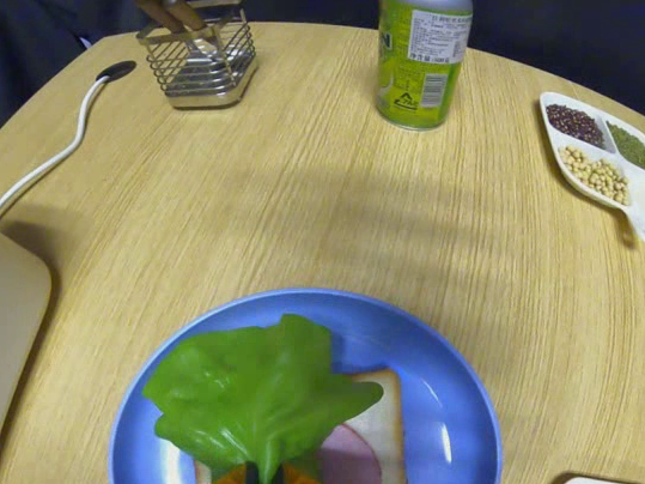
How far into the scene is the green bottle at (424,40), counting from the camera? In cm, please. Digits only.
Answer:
22.7
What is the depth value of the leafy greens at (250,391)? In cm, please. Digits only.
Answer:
14.3
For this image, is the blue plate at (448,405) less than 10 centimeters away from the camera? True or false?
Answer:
False
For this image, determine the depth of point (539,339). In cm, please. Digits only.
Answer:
21.6
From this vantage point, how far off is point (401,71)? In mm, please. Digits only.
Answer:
264
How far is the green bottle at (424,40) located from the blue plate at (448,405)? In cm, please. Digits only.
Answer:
25.7
